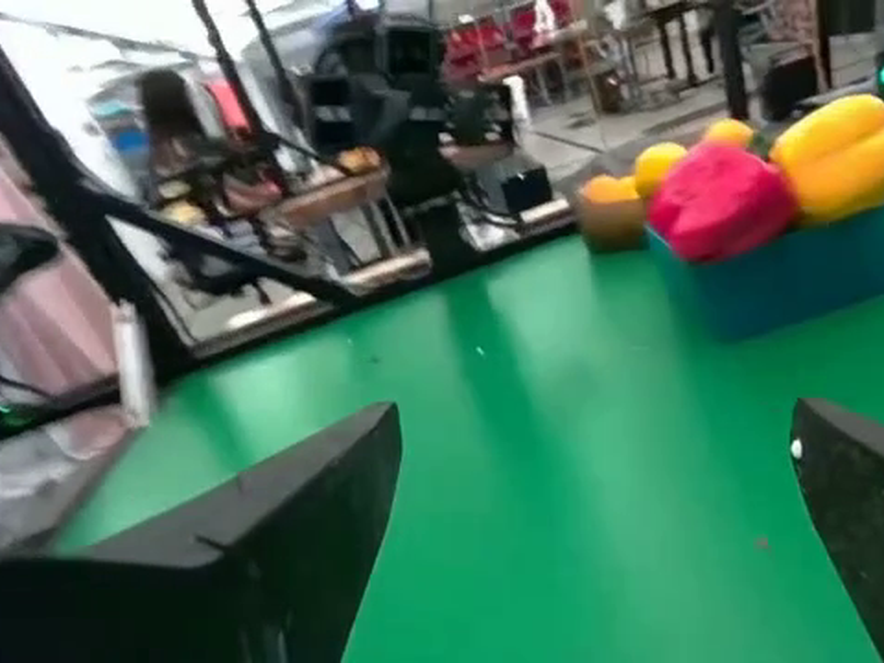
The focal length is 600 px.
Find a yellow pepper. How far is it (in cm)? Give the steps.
Position in the image: (846, 153)
Endpoints: (822, 107), (869, 207)
Apparent size = √((869 - 822)² + (207 - 107)²) = 110 px
Real size ≈ 7.5 cm
Depth = focal length × real size / apparent size = 600 × 7.5 / 110 = 40.9 cm
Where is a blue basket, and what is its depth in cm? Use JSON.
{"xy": [833, 266], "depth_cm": 41.7}
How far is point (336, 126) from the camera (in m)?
0.526
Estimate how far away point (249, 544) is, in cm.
6.1
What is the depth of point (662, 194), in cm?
41.9
